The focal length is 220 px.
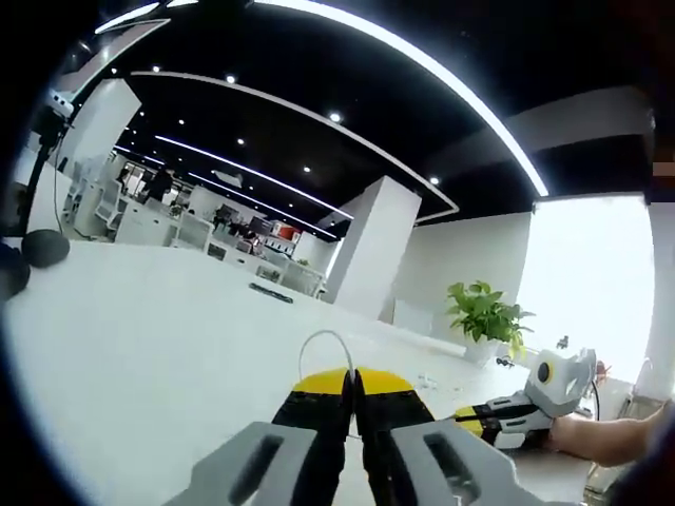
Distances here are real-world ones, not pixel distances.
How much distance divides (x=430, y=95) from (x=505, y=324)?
208.7cm

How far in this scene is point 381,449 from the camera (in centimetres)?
4.8

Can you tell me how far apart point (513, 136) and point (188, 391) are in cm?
227.5

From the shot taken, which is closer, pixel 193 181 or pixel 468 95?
pixel 468 95

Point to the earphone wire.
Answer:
[326,331]

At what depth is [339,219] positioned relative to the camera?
4808 millimetres

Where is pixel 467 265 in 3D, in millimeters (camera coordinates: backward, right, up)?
(-2753, 1664, 9)

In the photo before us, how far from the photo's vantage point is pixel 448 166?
2.404 metres

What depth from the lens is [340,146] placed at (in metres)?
2.949

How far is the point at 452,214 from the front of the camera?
3.286 meters

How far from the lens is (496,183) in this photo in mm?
2194

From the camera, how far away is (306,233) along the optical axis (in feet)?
16.316

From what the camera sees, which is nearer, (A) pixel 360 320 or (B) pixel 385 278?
(A) pixel 360 320

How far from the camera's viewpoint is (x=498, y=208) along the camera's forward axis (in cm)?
256.1

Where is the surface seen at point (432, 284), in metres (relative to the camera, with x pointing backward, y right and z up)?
(-3.240, 1.319, -0.283)

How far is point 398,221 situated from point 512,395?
118.85 inches

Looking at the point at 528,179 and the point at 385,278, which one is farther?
the point at 385,278

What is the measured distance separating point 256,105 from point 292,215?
2.898 meters
